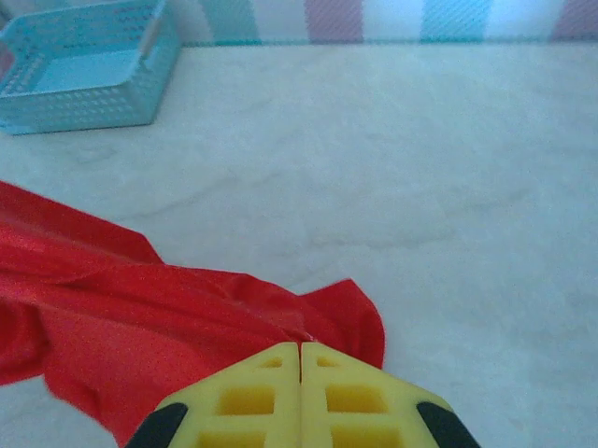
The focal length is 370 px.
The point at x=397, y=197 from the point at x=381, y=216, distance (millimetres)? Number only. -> 30
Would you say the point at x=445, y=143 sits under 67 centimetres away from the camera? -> yes
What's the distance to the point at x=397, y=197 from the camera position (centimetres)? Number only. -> 41.6
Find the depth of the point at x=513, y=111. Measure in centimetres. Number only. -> 44.6
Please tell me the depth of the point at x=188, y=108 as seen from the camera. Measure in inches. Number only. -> 21.8
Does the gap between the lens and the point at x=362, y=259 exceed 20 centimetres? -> yes
